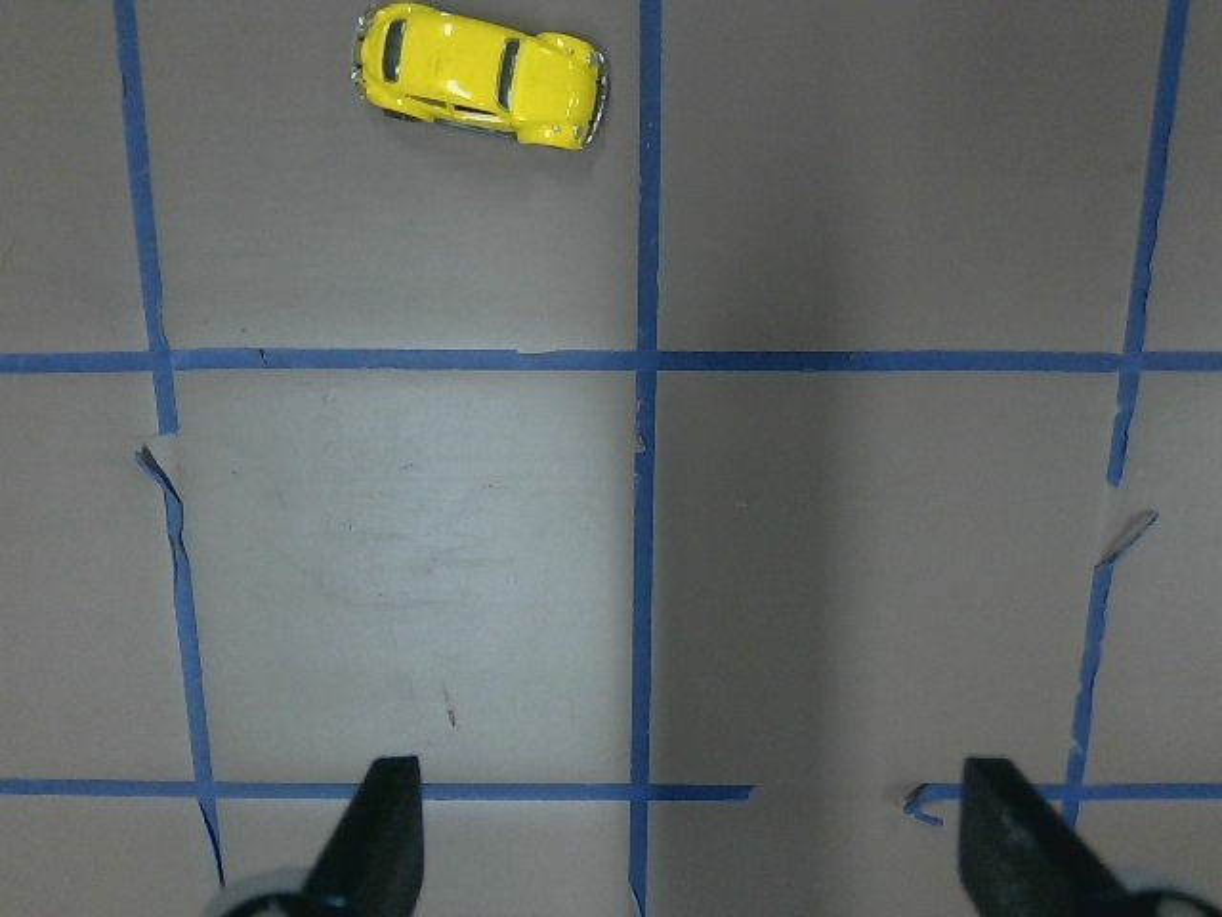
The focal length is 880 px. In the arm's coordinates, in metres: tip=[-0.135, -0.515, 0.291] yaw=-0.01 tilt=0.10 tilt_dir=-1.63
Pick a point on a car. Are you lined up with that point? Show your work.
Car: at (426, 65)
Spot straight below the gripper: (643, 457)
Error right in the image ≈ -0.095 m
Error up in the image ≈ 0.183 m
Image right, in the arm's axes = (cos(yaw), sin(yaw)) = (cos(-0.01), sin(-0.01)) = (1.000, -0.010)
Image up, in the arm's axes = (-sin(yaw), cos(yaw)) = (0.010, 1.000)
Move = error right × image right + error up × image up = -0.095 × (1.000, -0.010) + 0.183 × (0.010, 1.000) = (-0.093, 0.184) m
New position = tip + move = (-0.135, -0.515) + (-0.093, 0.184) = (-0.228, -0.331) m
Length of the move = √((-0.093)² + 0.184²) = 0.206 m
Lined up (within 0.02 m)? 0.206 ≥ 0.02, so no
